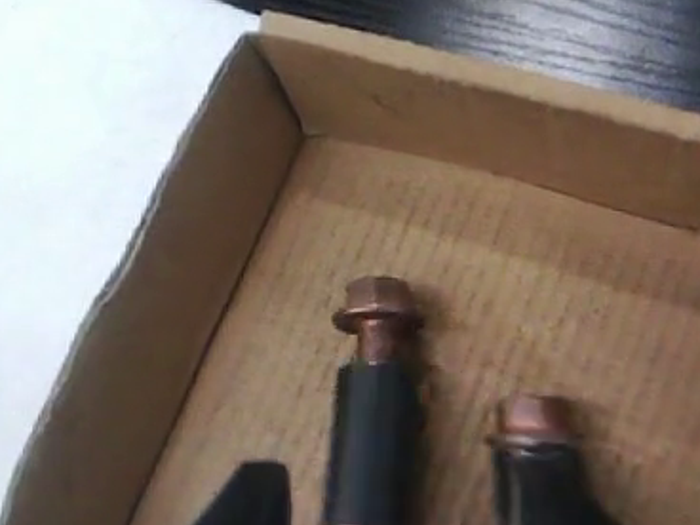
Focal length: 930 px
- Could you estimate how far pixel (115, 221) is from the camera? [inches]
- Looks like 9.6 in.
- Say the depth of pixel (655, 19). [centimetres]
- I'd estimate 22.3 cm.
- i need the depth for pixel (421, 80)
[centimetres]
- About 19.1 cm.
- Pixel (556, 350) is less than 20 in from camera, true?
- Yes
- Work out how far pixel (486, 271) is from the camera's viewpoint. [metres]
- Looks like 0.213 m.
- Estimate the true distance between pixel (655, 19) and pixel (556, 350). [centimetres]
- 8.5 cm
